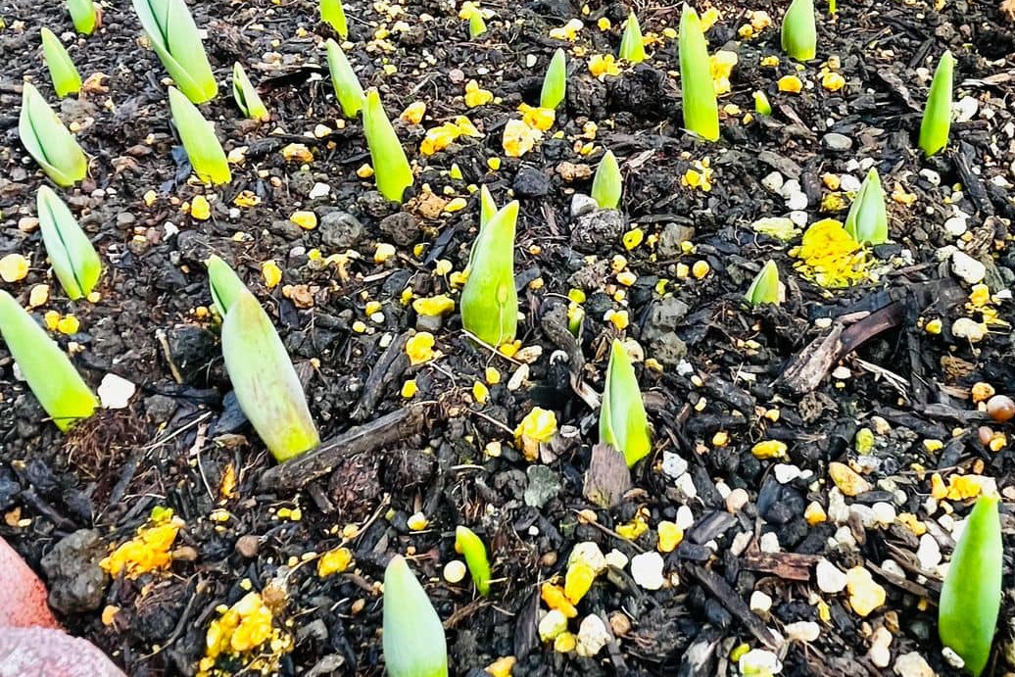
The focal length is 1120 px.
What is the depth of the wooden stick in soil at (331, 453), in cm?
40.1
